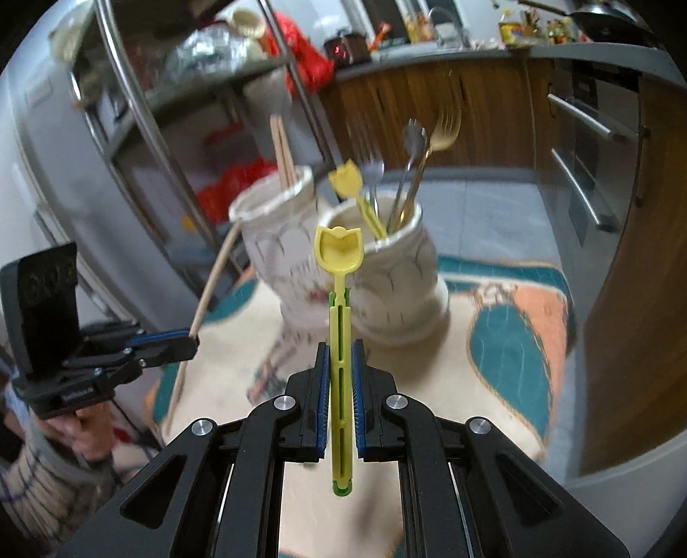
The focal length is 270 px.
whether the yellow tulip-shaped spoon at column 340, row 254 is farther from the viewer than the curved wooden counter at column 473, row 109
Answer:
no
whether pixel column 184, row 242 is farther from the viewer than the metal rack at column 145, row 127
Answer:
yes
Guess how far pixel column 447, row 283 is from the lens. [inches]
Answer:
Its depth is about 10.9 in.
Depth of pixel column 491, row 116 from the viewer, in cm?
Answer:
I'd estimate 106.5 cm.
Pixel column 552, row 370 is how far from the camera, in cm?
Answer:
Around 17.0 cm.
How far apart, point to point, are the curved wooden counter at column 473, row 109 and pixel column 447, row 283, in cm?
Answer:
Approximately 133.8 cm.
